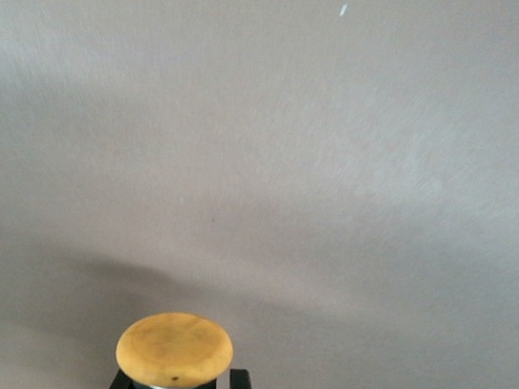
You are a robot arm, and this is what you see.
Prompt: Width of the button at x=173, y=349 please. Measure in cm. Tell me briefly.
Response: Around 3.8 cm across.

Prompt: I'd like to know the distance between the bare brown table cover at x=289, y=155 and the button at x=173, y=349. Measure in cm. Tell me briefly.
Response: Close to 11.1 cm.

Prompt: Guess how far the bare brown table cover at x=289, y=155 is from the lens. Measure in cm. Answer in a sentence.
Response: It's 19.2 cm away.

